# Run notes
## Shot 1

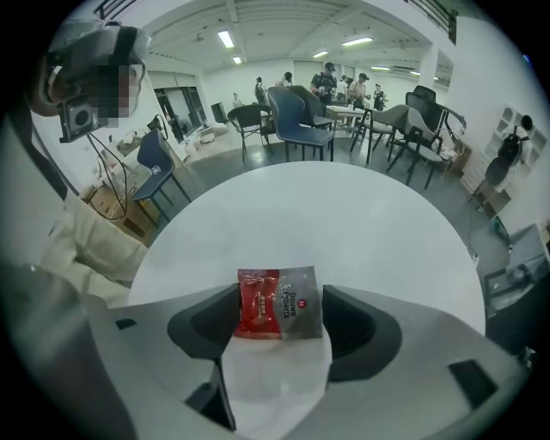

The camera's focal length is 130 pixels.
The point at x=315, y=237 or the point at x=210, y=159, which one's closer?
the point at x=315, y=237

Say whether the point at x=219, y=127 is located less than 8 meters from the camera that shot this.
yes

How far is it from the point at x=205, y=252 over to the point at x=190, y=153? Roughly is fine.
3.5 meters

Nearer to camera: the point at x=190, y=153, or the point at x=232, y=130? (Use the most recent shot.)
the point at x=190, y=153

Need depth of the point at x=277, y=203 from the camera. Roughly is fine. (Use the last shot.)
0.2 meters

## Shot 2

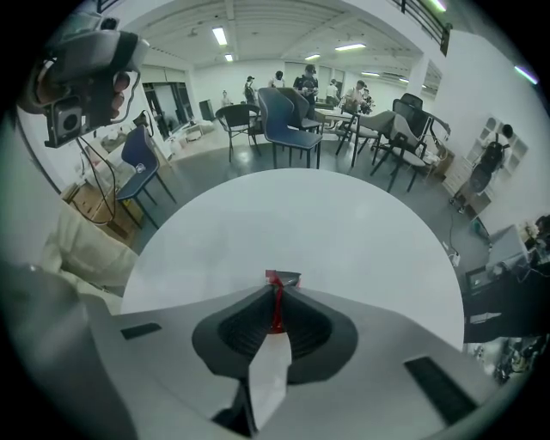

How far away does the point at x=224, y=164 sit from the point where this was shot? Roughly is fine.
1.7 meters

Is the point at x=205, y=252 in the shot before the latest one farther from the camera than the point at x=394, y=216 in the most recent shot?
no

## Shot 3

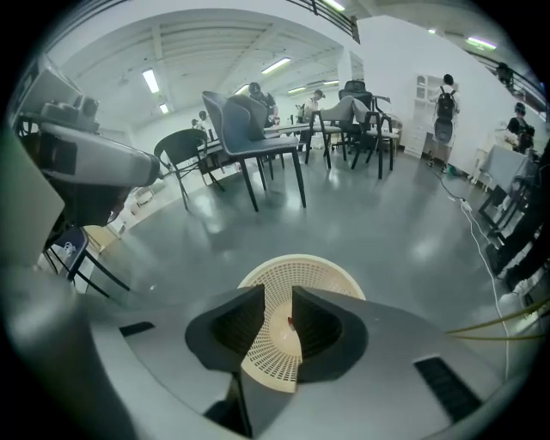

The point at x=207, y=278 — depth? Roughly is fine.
0.6 meters

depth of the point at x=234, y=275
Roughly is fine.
0.6 meters

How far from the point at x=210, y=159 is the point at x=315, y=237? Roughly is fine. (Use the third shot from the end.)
2.6 meters

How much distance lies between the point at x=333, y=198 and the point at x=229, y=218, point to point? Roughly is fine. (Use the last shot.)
0.8 meters

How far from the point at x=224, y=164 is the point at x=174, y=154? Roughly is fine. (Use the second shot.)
1.8 meters

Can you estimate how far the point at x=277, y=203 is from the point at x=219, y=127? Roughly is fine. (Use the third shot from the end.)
5.0 meters

